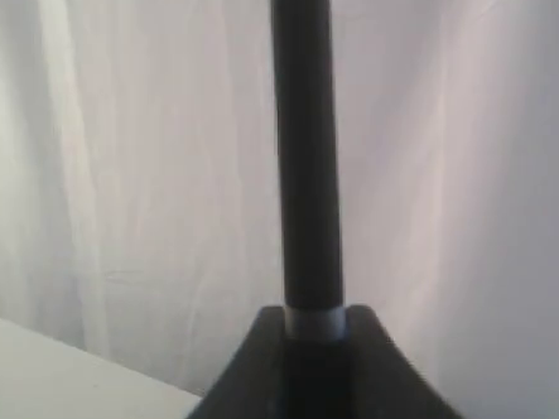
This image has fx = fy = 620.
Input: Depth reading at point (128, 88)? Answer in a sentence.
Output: I'd say 842 mm.
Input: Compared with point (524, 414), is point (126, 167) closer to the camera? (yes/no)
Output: No.
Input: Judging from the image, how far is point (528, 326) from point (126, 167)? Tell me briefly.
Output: Looks like 564 mm.
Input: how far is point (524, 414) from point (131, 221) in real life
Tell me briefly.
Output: approx 569 mm
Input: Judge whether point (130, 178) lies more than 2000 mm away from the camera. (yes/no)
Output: No.
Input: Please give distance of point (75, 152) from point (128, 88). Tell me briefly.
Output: 162 mm
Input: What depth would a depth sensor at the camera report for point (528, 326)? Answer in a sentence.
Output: That's 582 mm.
